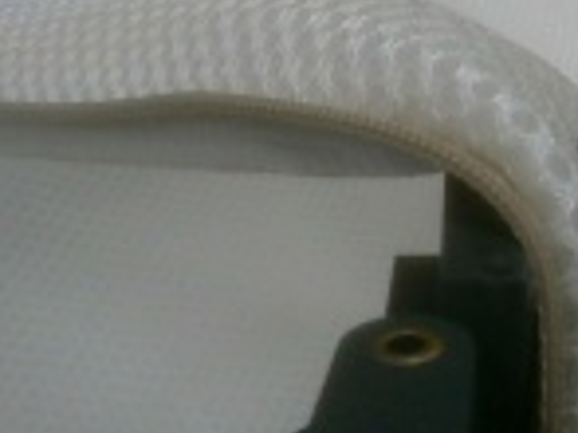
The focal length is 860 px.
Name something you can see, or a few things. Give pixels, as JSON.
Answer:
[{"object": "mesh bag", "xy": [289, 45]}]

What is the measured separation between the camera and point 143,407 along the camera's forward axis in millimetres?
226

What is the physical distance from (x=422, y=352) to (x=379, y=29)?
0.156ft

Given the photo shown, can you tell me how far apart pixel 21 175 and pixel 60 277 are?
0.119 feet

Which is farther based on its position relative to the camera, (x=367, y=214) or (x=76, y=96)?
(x=367, y=214)

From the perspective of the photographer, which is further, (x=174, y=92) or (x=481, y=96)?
(x=174, y=92)

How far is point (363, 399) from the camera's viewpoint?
65mm

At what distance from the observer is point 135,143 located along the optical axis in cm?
13.2

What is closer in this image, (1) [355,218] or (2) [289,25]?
(2) [289,25]

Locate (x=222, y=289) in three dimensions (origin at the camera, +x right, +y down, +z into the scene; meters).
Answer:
(-0.017, 0.020, 0.246)

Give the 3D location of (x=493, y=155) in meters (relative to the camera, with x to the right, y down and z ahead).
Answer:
(0.022, -0.007, 0.090)

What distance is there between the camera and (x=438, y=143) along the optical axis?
0.09 m

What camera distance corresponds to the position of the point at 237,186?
0.873 feet

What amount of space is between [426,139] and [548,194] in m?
0.01

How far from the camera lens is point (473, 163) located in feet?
0.30

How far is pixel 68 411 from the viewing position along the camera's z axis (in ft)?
0.74

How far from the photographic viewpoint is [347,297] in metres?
0.24
